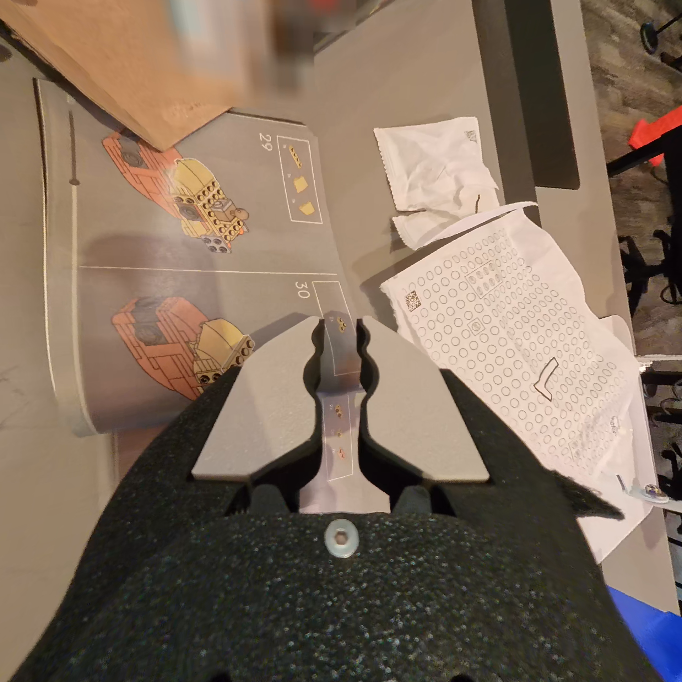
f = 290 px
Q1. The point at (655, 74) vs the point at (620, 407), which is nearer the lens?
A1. point at (620, 407)

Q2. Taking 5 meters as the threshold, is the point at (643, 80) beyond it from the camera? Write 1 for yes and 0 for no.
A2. 0

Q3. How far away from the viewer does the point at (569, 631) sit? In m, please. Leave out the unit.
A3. 0.041

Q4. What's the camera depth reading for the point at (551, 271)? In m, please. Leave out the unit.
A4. 0.227

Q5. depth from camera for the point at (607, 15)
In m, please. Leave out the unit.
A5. 2.159

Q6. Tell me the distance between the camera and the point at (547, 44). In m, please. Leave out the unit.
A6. 0.299

